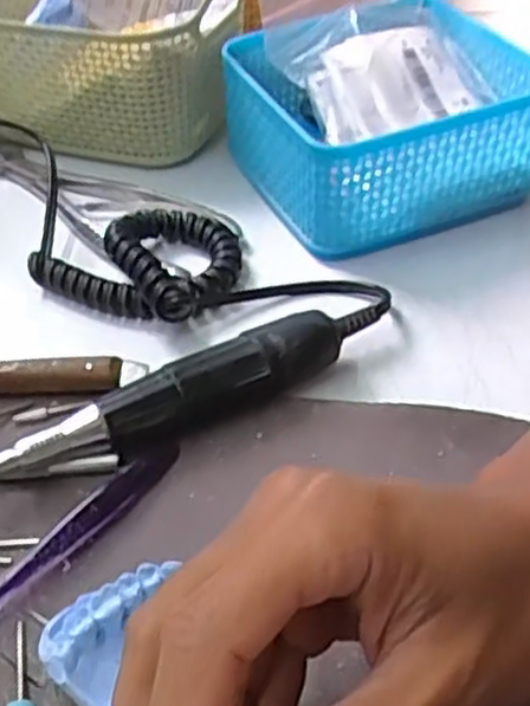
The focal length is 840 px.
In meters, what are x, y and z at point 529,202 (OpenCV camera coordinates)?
(0.133, -0.076, 0.455)

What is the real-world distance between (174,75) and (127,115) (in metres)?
0.04

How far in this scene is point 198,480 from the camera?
0.32 metres

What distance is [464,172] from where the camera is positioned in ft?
1.39

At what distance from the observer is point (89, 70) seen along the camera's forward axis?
448 mm

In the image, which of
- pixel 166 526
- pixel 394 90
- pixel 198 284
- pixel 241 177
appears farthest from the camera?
pixel 241 177

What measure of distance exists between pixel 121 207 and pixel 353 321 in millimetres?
160

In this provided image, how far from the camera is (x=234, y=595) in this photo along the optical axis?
0.581 ft

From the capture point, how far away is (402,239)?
17.02 inches

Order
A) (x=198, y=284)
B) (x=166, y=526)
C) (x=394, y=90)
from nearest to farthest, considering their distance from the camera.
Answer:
(x=166, y=526) < (x=198, y=284) < (x=394, y=90)

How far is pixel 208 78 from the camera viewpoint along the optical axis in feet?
1.55

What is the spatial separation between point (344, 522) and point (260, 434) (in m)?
0.15

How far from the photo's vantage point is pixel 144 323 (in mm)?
394

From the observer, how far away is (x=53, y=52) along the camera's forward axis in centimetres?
44.8

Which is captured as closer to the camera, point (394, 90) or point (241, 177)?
point (394, 90)

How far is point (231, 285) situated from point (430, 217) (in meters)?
0.10

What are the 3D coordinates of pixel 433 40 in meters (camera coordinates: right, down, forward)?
(0.086, -0.163, 0.466)

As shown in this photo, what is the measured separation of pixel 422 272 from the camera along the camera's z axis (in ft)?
1.35

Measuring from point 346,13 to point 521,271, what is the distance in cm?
16.4

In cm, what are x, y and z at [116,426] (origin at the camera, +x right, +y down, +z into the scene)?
(-5.8, 2.9, 32.3)

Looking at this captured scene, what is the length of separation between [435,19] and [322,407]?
24.6 centimetres

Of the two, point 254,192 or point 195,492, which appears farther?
point 254,192
